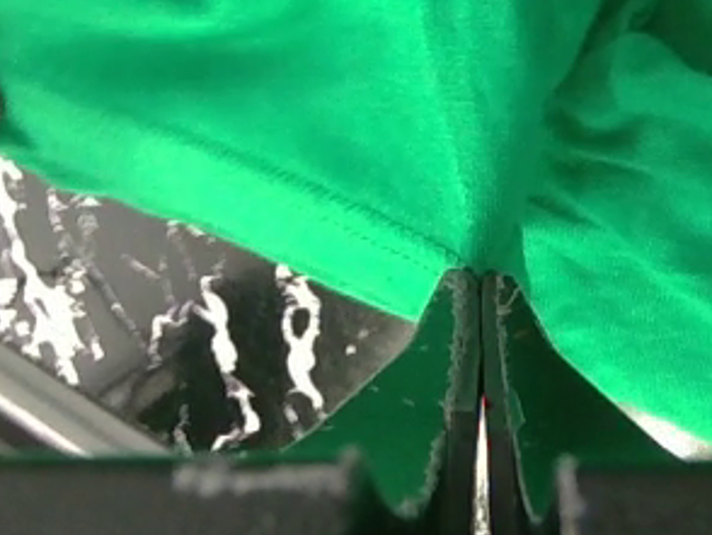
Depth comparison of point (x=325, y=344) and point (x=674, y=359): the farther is point (x=325, y=344).
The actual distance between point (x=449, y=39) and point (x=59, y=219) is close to 19.8 cm.
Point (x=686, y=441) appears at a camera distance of 18.8 cm.
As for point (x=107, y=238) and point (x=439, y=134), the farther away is point (x=107, y=238).
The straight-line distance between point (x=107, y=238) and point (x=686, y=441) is 19.4 cm.
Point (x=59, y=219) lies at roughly 32.6 cm from the camera.
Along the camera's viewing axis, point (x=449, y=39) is 16.4 cm out.
